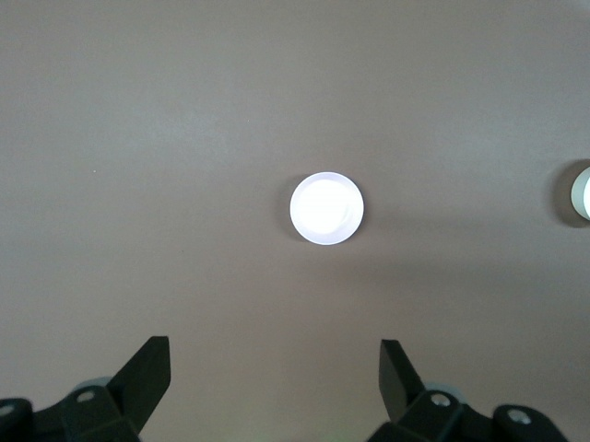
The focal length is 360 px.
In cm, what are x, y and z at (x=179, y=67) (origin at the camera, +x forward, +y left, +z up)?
(59.6, 19.9, 26.4)

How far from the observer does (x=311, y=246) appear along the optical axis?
634 millimetres

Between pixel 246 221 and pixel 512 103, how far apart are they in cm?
49.1

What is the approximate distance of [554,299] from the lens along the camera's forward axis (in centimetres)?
63.6

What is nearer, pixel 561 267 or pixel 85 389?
pixel 85 389

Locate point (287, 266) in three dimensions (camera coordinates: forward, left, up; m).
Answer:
(0.640, 0.019, -0.074)

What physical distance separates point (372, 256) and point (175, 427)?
0.506 meters

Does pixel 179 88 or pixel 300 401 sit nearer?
pixel 179 88

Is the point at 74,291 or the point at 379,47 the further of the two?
the point at 74,291

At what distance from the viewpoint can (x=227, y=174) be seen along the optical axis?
2.031 feet

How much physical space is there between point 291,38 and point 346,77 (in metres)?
0.110

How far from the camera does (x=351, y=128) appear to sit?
0.604 meters

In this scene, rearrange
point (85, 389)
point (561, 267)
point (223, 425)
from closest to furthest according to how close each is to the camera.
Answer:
1. point (85, 389)
2. point (561, 267)
3. point (223, 425)

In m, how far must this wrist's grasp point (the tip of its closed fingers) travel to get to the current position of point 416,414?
0.079

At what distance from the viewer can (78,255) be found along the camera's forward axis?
645mm

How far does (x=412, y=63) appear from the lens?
0.587 metres

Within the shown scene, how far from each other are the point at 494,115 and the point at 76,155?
0.721 metres

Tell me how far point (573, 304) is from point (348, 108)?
533mm

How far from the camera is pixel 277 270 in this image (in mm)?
641

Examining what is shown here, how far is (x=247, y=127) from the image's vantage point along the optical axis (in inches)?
23.91

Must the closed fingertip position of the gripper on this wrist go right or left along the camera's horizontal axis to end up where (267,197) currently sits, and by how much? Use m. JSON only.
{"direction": "left", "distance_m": 0.042}

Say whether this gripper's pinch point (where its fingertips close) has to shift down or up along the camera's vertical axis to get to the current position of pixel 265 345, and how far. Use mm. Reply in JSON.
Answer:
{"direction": "down", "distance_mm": 162}

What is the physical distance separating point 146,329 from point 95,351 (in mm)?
111

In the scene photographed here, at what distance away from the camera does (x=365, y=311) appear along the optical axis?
25.51 inches

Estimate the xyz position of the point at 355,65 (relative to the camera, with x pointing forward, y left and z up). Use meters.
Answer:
(0.589, -0.095, 0.264)

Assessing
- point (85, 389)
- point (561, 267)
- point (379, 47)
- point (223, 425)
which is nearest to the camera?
point (85, 389)

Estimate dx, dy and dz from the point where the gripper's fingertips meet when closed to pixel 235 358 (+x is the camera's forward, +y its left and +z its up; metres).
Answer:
(0.502, 0.106, -0.188)
